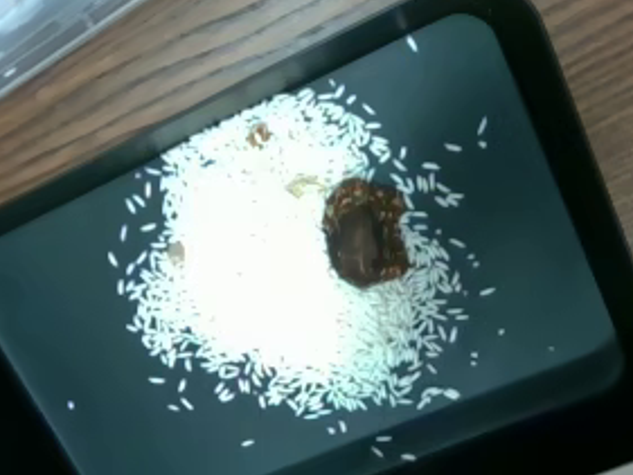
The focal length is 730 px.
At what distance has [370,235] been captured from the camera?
295 mm

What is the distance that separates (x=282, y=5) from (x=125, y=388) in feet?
0.587

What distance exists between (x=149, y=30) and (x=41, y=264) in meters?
0.111

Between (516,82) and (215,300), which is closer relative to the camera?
(516,82)

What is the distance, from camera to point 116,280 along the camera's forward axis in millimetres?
316

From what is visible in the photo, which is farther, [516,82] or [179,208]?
[179,208]

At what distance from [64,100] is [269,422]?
162 mm

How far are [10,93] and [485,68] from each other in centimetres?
19.1

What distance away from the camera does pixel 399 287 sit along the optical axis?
30.1cm

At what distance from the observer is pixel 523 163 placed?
11.22 inches

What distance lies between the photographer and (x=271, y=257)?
30.5 centimetres

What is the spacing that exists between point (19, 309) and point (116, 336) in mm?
45

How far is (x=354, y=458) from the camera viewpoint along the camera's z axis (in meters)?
0.324

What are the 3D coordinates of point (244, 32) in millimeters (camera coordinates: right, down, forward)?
(-28, -79, 287)

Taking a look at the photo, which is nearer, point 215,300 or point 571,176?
point 571,176

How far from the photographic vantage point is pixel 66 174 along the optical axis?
0.306 m

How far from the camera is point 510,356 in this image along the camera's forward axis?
30.5cm

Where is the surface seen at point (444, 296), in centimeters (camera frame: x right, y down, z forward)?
(5.3, 2.4, 30.0)

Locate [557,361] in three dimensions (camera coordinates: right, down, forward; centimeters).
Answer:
(10.1, 5.2, 30.3)

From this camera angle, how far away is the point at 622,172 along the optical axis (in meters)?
0.283

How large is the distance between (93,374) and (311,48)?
0.173 metres
